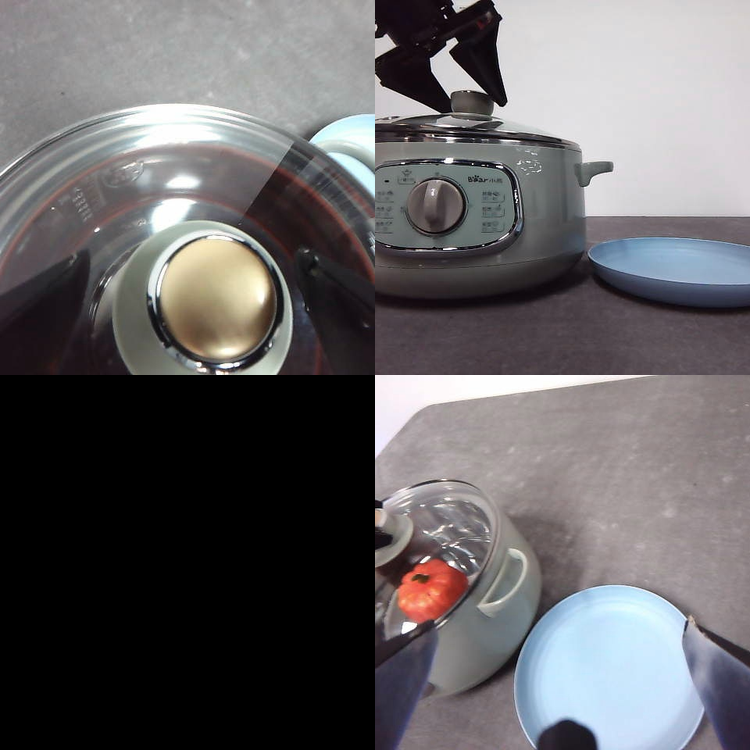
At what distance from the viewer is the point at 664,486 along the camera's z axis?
50.5 cm

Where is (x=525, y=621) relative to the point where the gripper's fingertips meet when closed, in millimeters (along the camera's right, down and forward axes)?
(-41, 42, 270)

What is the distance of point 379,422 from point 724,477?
1042 mm

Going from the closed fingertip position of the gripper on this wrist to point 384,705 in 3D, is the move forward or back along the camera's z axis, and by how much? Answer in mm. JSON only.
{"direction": "back", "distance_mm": 39}

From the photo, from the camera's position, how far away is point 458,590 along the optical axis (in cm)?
41.1

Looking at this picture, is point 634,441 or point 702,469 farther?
point 634,441

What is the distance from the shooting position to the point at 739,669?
97 mm

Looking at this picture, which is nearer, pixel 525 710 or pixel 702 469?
pixel 525 710

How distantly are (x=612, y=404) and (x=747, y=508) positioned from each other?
0.35m

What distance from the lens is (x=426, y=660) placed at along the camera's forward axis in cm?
11.7

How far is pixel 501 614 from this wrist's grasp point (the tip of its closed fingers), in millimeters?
240

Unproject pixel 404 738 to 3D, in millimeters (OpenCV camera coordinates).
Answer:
(-189, 212, 426)

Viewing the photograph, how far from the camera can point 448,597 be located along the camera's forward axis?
399mm

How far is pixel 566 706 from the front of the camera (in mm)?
376

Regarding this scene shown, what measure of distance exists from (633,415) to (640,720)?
19.61 inches

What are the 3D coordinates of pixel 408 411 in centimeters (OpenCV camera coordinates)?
(-44.1, -43.3, 101.0)

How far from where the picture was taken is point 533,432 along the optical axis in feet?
2.31

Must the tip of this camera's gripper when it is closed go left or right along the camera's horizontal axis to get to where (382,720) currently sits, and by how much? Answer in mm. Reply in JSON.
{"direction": "left", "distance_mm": 48}

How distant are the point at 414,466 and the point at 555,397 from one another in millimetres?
349

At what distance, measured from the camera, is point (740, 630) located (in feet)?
1.18

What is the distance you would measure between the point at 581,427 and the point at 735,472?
29.7 cm

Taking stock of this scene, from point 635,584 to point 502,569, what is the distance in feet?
0.56

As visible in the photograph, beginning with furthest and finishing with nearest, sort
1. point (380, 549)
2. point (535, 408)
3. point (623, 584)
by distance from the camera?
point (535, 408) > point (623, 584) > point (380, 549)

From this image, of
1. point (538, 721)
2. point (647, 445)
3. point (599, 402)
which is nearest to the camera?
point (538, 721)

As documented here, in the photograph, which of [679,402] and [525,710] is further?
[679,402]

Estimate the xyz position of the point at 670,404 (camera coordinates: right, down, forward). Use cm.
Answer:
(18.4, -26.8, 60.1)

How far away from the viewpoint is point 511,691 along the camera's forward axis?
41.2cm
